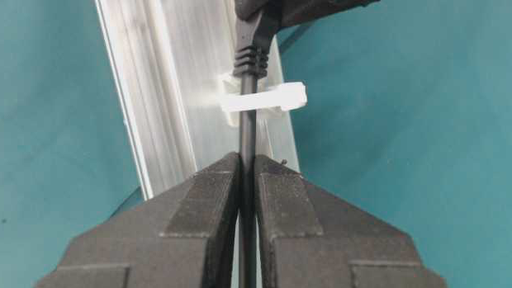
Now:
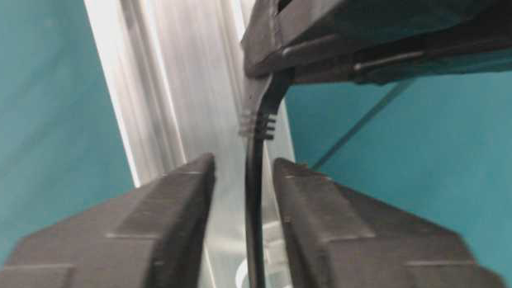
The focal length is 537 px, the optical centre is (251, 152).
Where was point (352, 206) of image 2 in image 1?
on the gripper
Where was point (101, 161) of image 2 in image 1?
[72, 17]
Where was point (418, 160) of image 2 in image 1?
[394, 47]
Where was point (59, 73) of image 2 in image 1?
out of view
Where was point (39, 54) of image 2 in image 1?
out of view
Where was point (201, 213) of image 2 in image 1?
on the gripper
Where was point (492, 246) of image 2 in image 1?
[471, 145]
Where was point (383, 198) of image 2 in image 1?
[362, 85]
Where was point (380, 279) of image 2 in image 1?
on the gripper
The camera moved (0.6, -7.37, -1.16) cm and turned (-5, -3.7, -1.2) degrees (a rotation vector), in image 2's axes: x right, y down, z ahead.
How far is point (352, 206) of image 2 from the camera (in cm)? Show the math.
In image 1: it moves with the camera, so can't triangulate
Depth by eye ~ 10.9 cm
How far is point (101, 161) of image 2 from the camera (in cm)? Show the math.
In image 1: (72, 17)
Lens distortion: small
Without the rotation = (72, 17) rotated by (5, 3.7, 1.2) degrees = (109, -34)
Shift in y = -34 - 161 = -195 px
Pixels from centre = -34 - 152 = -186 px
Depth = (focal length * move down - pixels from centre * move ahead) / shift = (537 * (-7.37) - (-186) * (-1.16)) / (-195) = (-3957.69 - 215.76) / (-195) = -4173.45 / (-195) = 21.4 cm
